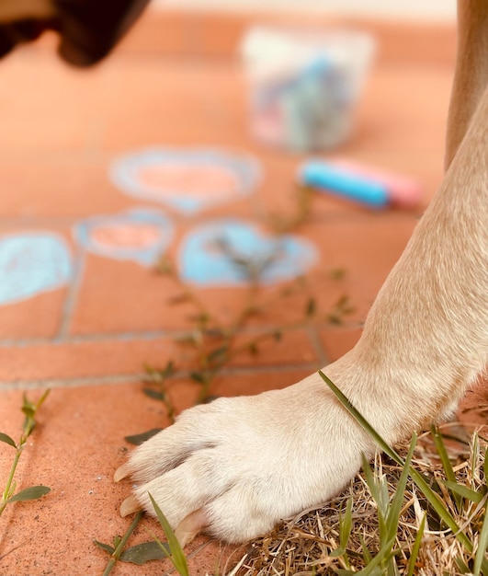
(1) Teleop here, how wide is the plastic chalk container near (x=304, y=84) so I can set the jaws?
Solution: 4.8 inches
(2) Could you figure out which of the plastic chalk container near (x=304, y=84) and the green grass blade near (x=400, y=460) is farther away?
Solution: the plastic chalk container
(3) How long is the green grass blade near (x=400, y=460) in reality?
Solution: 4.1 inches
